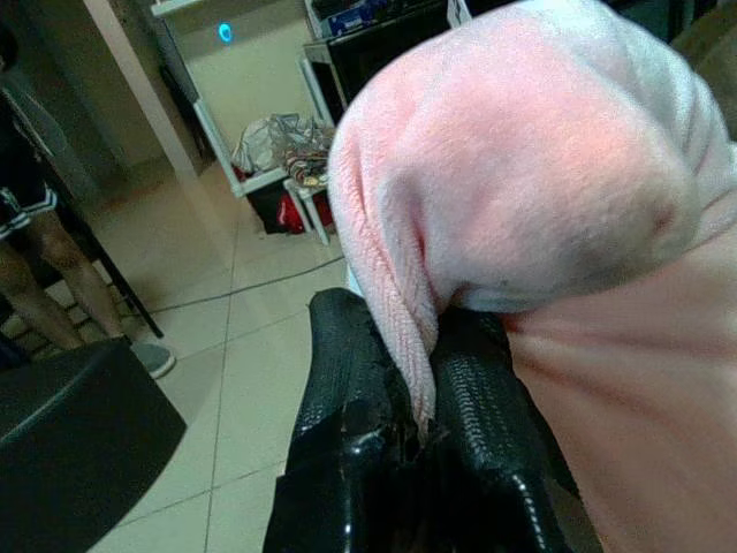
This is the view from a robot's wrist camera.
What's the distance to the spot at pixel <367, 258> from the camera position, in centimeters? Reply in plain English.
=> The camera sees the spot at pixel <367, 258> at a depth of 6.8 cm.
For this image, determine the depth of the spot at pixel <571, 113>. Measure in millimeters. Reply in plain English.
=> Relative to the camera, the spot at pixel <571, 113> sits at a depth of 61 mm.
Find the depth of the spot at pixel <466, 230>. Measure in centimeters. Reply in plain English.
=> The estimated depth of the spot at pixel <466, 230> from the camera is 6.4 cm.
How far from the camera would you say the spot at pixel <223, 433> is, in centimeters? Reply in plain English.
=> Measured from the camera, the spot at pixel <223, 433> is 113.1 cm away.
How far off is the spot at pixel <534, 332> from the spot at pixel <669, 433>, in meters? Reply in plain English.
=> The Euclidean distance from the spot at pixel <669, 433> to the spot at pixel <534, 332> measures 0.037 m.
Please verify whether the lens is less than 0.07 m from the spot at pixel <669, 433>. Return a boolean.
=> False
